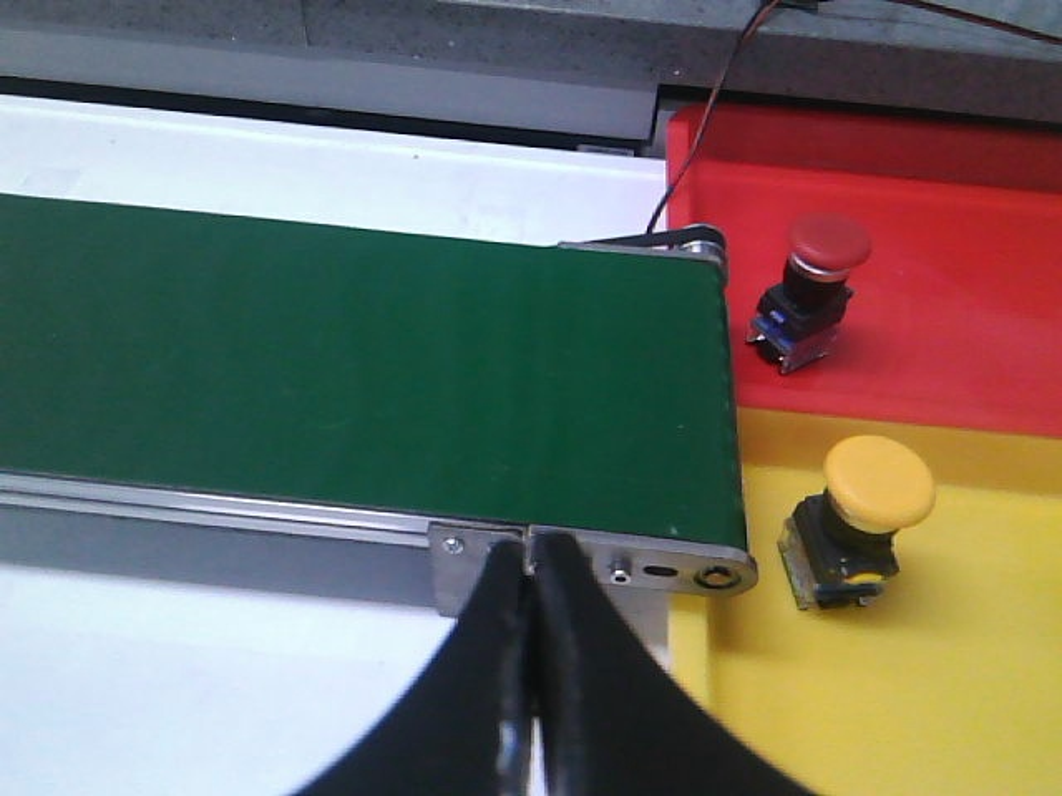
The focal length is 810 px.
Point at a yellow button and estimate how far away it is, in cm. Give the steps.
Location: (880, 481)
Endpoints: (827, 484), (933, 484)
Apparent size = 933 − 827 = 106 px
Physical size ≈ 3.6 cm
Depth = focal length × physical size / apparent size = 810 × 3.6 / 106 = 27.5 cm
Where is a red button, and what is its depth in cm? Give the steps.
Location: (832, 241)
Endpoints: (790, 242), (870, 242)
Apparent size = 870 − 790 = 80 px
Physical size ≈ 3.5 cm
Depth = focal length × physical size / apparent size = 810 × 3.5 / 80 = 35.4 cm
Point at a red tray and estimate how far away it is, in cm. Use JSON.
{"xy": [953, 322], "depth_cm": 44.6}
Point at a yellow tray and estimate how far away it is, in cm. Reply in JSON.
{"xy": [920, 692], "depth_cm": 31.4}
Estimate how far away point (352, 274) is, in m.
0.357
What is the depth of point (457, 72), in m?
0.517
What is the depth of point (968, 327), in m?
0.444
